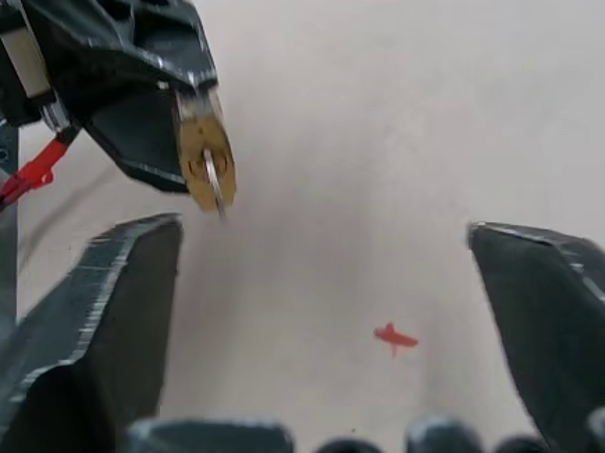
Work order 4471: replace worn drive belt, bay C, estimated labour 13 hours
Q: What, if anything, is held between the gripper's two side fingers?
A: Nothing is held between them.
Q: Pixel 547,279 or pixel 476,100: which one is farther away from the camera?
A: Pixel 476,100.
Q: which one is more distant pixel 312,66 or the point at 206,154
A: Pixel 312,66.
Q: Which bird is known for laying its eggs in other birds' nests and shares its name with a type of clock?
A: The cuckoo
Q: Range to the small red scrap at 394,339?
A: Approx. 0.200 m.
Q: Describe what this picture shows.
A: Dark gripper fingers reach over a pale surface with a small red mark or scrap on it, while a black object with a brass-coloured, rounded metal piece sits at the upper left.
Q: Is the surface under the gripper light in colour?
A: Yes, it is pale
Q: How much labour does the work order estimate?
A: 13 hours
